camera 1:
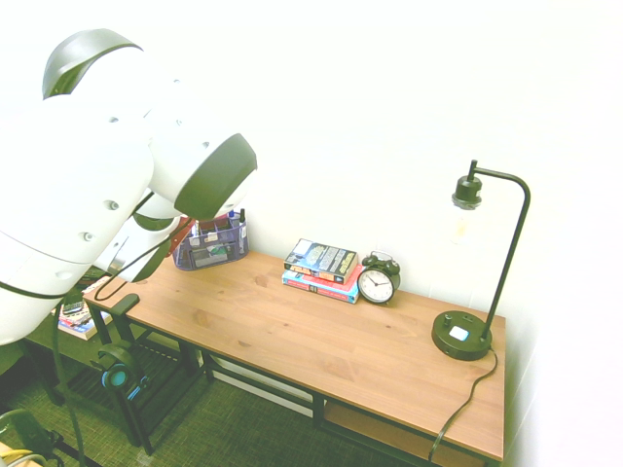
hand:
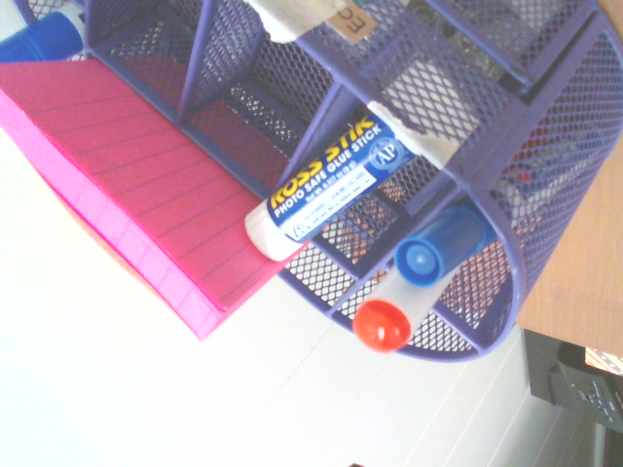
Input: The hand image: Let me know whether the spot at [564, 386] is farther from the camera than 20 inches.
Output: yes
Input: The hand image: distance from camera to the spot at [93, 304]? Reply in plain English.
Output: The z-distance from the camera to the spot at [93, 304] is 11.6 inches.
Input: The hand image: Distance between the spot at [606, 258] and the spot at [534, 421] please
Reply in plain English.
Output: Going straight from the spot at [606, 258] to the spot at [534, 421] covers 36.1 inches.
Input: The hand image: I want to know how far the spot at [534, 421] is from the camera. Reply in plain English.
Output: The depth of the spot at [534, 421] is 42.7 inches.
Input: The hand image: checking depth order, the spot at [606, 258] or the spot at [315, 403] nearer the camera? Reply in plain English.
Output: Comparing the spot at [606, 258] with the spot at [315, 403], the nearer to the camera is the spot at [606, 258].
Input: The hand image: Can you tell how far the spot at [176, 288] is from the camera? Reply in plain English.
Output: The picture puts the spot at [176, 288] at a depth of 7.0 inches.
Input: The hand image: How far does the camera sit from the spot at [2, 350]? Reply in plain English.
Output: The distance between the camera and the spot at [2, 350] comes out to 10.5 inches.
